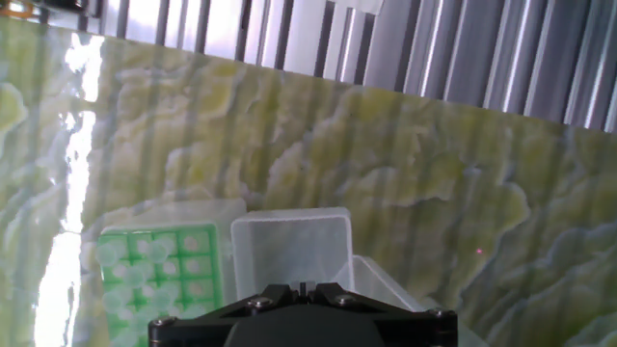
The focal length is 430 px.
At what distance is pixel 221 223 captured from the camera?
0.323 metres

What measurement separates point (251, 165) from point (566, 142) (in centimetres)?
30.7

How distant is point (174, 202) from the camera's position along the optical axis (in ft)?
1.466

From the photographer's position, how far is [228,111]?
0.434 meters

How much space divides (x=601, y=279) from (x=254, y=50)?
41.0 centimetres

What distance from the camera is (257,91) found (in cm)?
43.1

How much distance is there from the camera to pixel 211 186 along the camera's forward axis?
17.45 inches

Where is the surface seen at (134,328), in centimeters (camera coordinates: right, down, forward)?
(-12.8, 11.5, 31.8)

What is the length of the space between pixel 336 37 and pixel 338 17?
18 millimetres

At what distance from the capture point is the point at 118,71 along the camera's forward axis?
1.428 feet

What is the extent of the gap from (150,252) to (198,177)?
140 mm

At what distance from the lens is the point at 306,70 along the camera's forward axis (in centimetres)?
42.9

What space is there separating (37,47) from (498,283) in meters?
0.518

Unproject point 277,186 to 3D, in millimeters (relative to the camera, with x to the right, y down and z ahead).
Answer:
(-35, 17, 440)

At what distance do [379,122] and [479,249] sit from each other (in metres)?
0.161

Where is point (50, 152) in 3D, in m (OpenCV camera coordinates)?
(-0.267, -0.017, 0.448)

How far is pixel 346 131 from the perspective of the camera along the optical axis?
0.430 meters

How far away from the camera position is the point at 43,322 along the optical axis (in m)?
0.469
